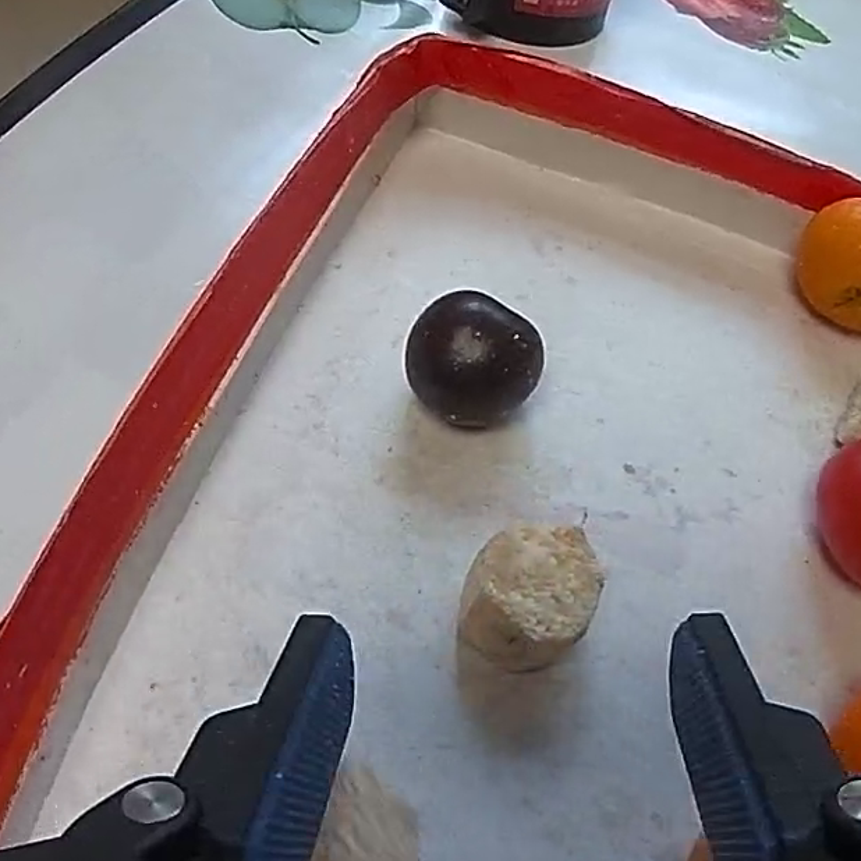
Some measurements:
the beige chunk located at [532, 585] or the dark plum in front	the beige chunk
the beige chunk located at [532, 585]_width	2.4 centimeters
the dark plum aperture needed	2.7 centimeters
the red-rimmed white tray depth	17.4 centimeters
